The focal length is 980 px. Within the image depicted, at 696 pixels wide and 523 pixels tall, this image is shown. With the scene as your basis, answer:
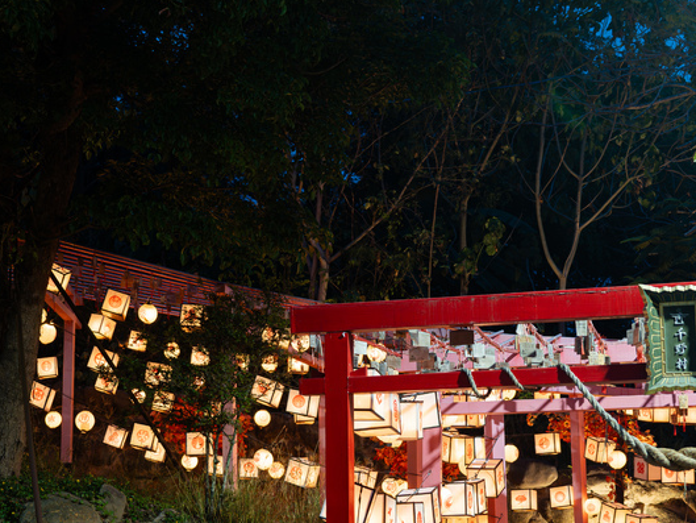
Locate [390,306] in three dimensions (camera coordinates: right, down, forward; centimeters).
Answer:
(25, 26, 576)

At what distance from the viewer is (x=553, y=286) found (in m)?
20.1

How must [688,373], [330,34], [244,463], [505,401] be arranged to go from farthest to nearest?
[244,463] → [330,34] → [505,401] → [688,373]

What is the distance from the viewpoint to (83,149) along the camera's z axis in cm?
1094

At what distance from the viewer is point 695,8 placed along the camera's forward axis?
426 inches

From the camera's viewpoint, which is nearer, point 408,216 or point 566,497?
point 566,497

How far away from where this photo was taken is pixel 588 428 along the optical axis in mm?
16039

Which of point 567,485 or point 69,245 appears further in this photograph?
point 567,485

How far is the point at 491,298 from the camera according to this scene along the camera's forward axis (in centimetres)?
554

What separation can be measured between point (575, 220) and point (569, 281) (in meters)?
3.91

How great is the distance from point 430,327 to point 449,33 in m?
10.6

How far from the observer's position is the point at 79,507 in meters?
9.49

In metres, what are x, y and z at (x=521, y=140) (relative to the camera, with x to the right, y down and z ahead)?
(3.13, -2.18, 18.03)

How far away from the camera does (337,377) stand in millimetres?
5858

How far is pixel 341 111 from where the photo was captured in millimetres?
10832

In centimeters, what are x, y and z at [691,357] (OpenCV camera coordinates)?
(175, 49, 506)

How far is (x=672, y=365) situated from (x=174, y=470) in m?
8.75

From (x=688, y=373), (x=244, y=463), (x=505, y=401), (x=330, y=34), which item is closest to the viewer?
(x=688, y=373)

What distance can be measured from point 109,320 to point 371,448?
5.94 metres

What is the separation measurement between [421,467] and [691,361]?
3.94m

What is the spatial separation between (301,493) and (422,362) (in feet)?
18.4

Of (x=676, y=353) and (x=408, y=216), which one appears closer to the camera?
(x=676, y=353)

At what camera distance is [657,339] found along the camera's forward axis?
514 cm
